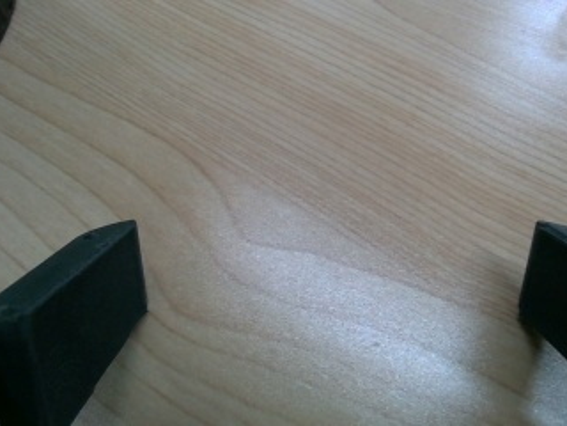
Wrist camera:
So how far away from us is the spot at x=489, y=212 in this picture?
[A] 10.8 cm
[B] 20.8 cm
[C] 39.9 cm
A
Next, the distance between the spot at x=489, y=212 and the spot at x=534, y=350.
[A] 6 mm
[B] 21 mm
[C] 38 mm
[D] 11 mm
C
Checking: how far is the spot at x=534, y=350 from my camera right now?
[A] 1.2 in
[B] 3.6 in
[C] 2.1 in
B
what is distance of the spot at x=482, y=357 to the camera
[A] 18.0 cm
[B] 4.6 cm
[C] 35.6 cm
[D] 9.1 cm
D
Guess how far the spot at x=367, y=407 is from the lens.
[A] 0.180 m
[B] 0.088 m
B
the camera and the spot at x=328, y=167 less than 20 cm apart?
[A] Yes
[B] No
A
